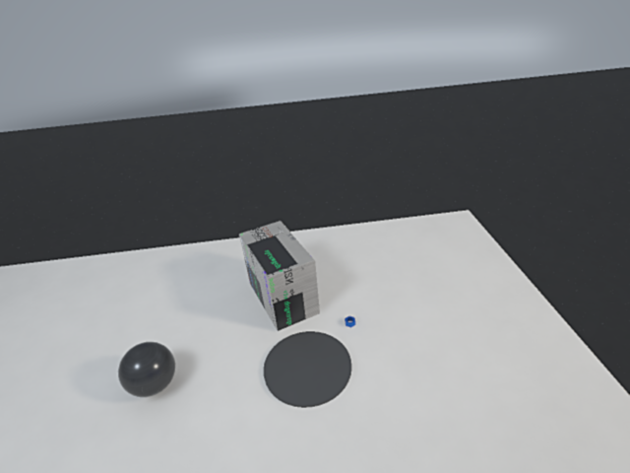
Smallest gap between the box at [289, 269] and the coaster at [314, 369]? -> 1.6 cm
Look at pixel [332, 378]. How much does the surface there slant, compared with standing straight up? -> 90 degrees
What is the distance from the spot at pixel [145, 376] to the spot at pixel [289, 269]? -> 18.3 cm
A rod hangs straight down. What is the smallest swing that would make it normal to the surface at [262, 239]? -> 0 degrees
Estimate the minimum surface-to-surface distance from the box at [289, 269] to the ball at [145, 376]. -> 12.0 cm
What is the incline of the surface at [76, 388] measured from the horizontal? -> 0 degrees
